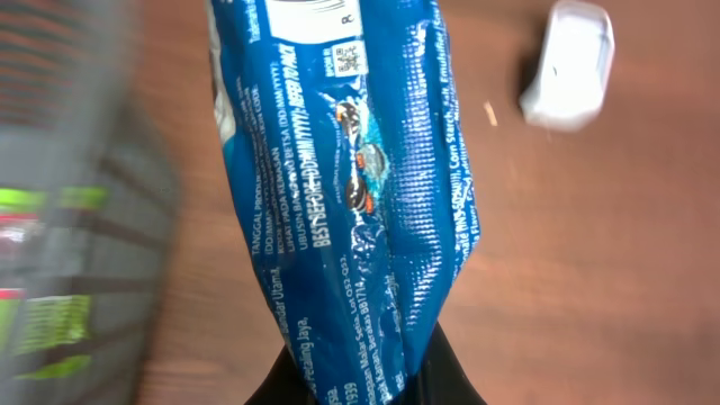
Input: Q: distance between the square code near (351, 60) and pixel (640, 351) in m?
Output: 0.61 m
Input: So how far away from us is the blue packet near (350, 169) in this picture in m?
Output: 0.06 m
Input: So how far away from us is the square code near (351, 60) in this picture in m?
Output: 0.06 m
Input: Range to pixel (527, 287) in m?
Output: 0.48 m
